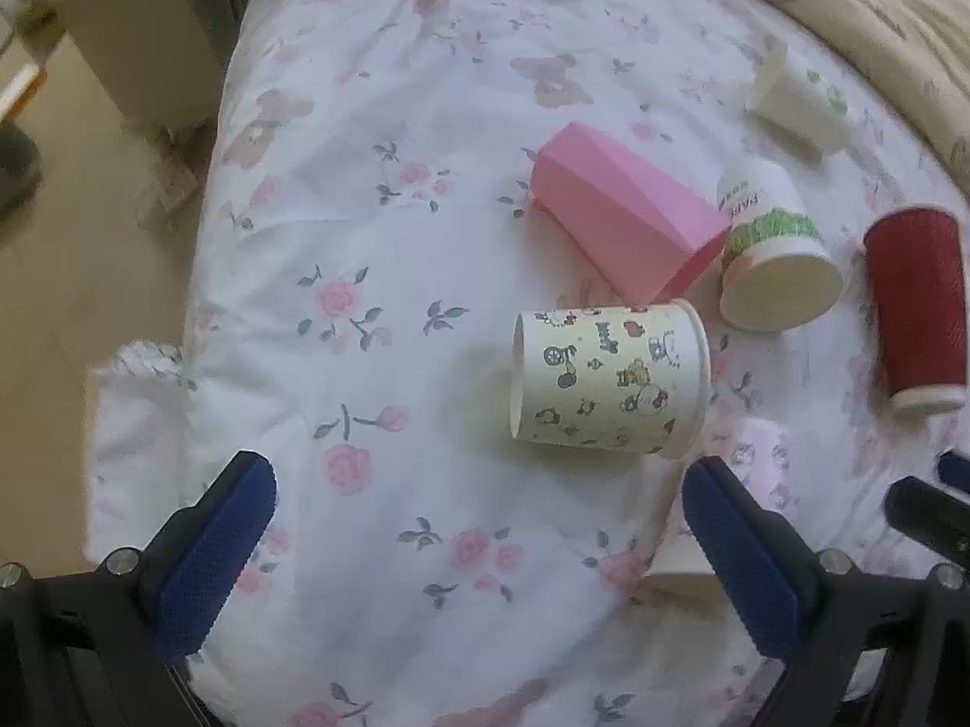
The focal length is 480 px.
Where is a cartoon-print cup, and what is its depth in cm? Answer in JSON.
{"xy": [620, 377], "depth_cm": 17.0}
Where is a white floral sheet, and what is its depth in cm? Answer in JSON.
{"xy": [437, 639], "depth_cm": 16.7}
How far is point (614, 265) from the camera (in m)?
0.220
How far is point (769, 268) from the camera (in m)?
0.204
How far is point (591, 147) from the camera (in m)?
0.223
